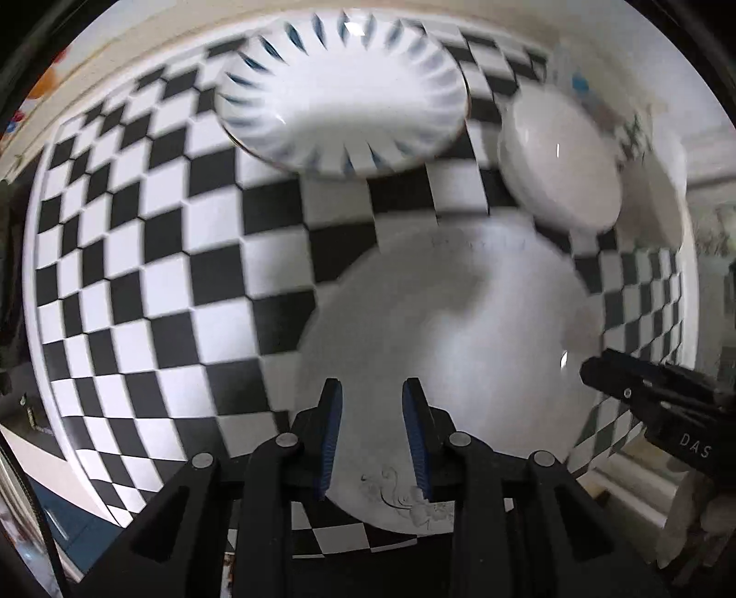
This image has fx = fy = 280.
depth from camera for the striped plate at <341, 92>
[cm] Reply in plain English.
In this image, the depth of the striped plate at <341, 92> is roughly 15.9cm.

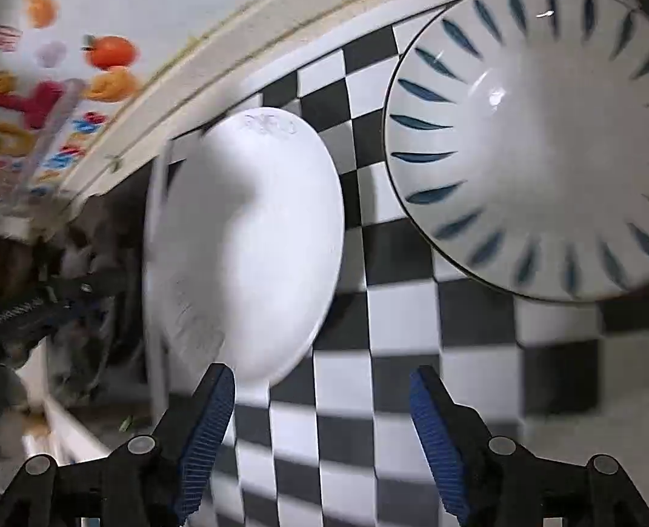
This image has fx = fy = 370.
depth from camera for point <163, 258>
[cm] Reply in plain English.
In this image, the depth of point <163, 258> is roughly 31.3cm.

